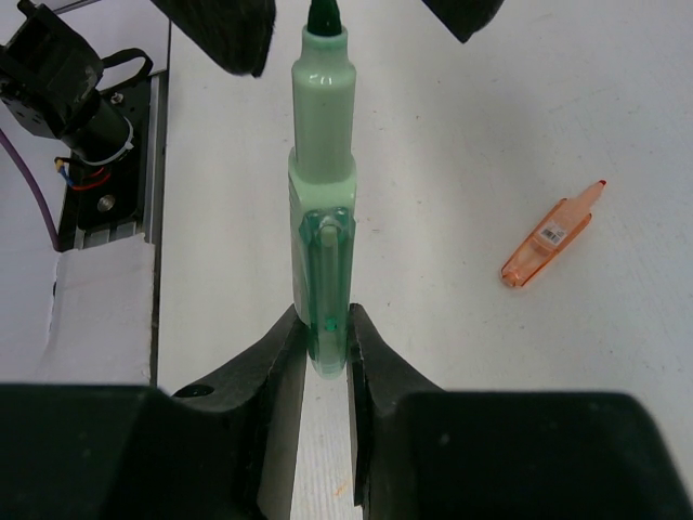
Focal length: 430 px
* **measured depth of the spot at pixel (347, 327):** 0.12 metres
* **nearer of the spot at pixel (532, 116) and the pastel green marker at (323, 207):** The pastel green marker at (323, 207)
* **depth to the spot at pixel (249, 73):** 0.07 metres
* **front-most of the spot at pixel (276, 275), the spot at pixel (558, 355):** The spot at pixel (558, 355)
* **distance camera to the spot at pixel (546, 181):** 0.35 metres
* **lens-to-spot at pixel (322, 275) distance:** 0.10 metres
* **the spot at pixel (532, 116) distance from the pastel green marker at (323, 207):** 0.36 metres
